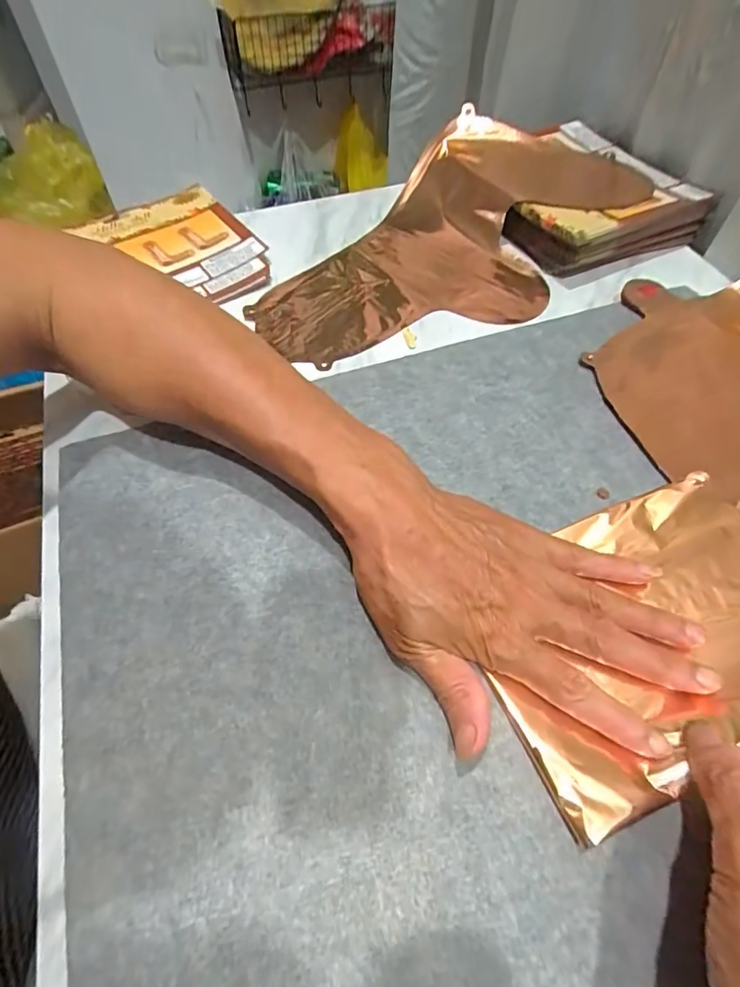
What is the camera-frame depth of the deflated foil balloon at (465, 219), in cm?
45.2
